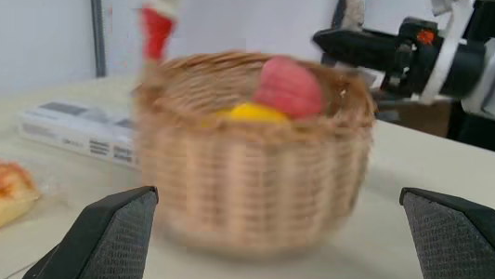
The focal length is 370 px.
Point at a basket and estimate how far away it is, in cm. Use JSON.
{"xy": [255, 171], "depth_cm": 24.2}
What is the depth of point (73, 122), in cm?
43.7
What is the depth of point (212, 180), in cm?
25.5
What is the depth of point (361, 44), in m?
0.295
